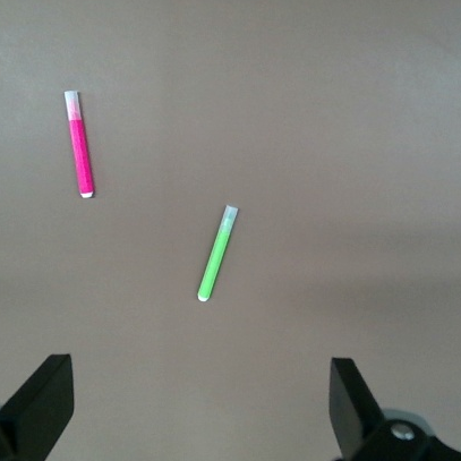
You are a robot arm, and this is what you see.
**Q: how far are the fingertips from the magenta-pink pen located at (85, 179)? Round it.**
44 centimetres.

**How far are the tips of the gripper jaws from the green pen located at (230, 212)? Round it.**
41 centimetres.

